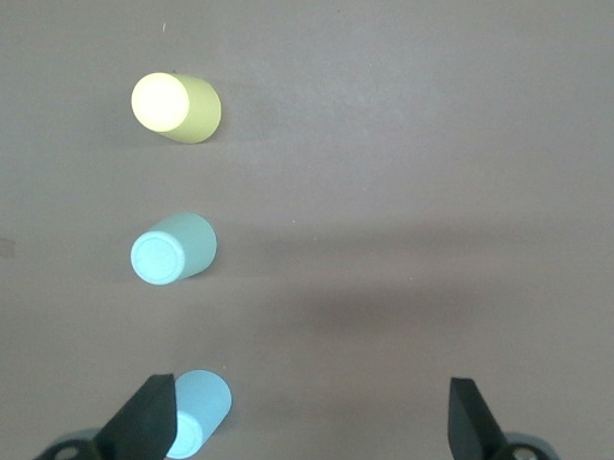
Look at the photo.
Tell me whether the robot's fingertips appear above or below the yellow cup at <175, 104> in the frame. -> Below
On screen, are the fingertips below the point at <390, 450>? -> No
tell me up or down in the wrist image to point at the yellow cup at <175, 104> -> Up
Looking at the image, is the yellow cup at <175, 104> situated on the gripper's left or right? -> Left
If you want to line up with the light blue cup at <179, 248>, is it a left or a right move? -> Left
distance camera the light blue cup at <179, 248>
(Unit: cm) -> Approx. 46.6 cm
